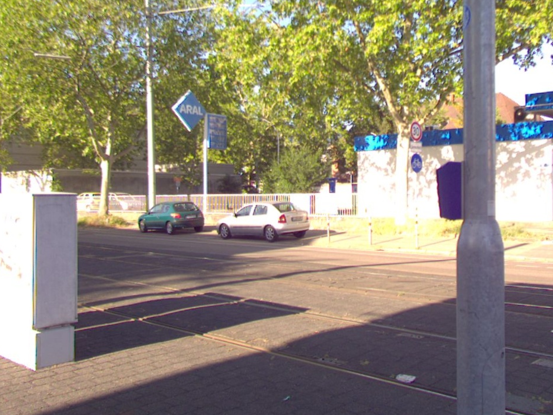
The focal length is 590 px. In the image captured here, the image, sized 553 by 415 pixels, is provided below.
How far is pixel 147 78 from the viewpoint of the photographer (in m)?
37.4

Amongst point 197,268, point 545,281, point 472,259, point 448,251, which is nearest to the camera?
point 545,281

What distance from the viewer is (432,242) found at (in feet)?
61.1

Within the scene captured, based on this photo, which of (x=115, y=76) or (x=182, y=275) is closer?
(x=182, y=275)

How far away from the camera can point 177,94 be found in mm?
33661

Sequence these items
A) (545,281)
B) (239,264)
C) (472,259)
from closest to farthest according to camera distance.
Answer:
(545,281), (239,264), (472,259)

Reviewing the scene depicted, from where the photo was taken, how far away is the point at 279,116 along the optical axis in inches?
2166

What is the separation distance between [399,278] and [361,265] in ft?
8.28

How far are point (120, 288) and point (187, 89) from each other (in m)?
27.3

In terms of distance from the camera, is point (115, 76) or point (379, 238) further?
point (115, 76)

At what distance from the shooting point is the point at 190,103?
3108 centimetres

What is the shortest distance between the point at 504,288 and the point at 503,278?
1.28 meters

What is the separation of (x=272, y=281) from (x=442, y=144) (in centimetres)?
1761

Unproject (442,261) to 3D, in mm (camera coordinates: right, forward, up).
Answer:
(3970, 13741, -1255)

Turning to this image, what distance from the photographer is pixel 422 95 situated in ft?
65.5

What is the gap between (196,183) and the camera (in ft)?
170

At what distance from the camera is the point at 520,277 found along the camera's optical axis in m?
9.88

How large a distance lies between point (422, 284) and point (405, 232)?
39.4 feet

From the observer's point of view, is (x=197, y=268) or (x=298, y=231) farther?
(x=298, y=231)

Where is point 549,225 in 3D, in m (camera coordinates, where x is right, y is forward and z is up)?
(10.23, 21.26, -0.67)

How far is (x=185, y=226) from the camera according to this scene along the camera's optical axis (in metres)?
26.1

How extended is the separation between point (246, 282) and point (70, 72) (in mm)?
29244

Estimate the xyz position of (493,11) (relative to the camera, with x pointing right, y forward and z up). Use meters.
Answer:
(0.70, 1.83, 0.62)
